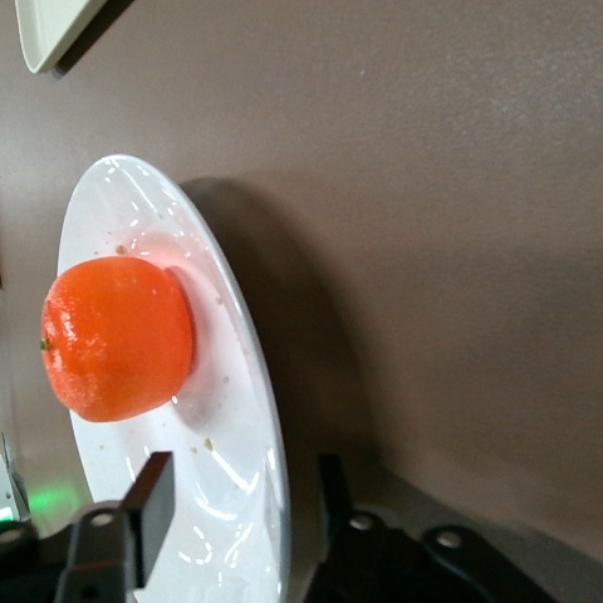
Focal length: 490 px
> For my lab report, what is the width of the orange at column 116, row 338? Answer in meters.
It's about 0.068 meters across.
